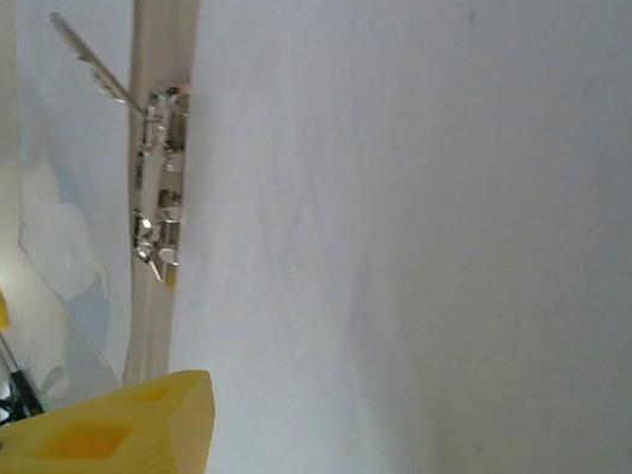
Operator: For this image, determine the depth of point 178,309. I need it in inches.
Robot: about 9.3 inches
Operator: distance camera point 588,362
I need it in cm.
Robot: about 10.2 centimeters
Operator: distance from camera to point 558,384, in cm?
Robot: about 10.8 centimeters
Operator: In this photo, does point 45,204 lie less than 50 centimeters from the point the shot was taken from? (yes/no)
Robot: yes
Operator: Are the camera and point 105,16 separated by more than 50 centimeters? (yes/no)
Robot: no
